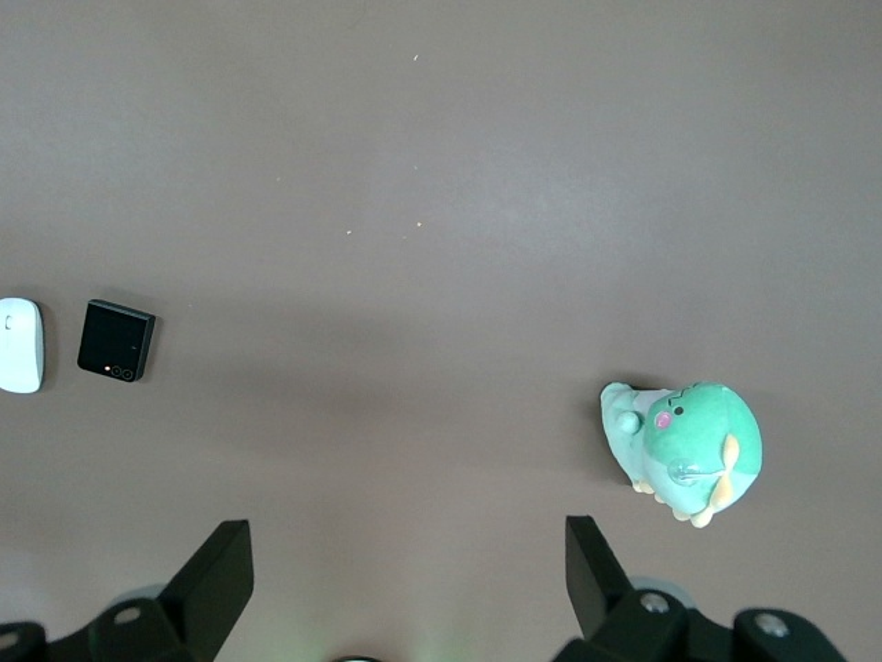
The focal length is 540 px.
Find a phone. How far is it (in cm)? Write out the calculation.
Pixel: (117, 341)
Edge pixels: (107, 376), (123, 306)
Apparent span = √((123 - 107)² + (376 - 306)²) = 72 px
True span ≈ 8.6 cm
Distance from the camera = focal length × true span / apparent span = 540 × 8.6 / 72 = 64.5 cm
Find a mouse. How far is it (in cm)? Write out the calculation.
Pixel: (21, 346)
Edge pixels: (22, 298), (22, 393)
Apparent span = 393 - 298 = 95 px
True span ≈ 11.3 cm
Distance from the camera = focal length × true span / apparent span = 540 × 11.3 / 95 = 64.2 cm
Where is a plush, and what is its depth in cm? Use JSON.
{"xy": [685, 451], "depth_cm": 47.5}
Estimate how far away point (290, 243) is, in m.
0.614
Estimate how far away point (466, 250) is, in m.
0.616
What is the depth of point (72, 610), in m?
0.684
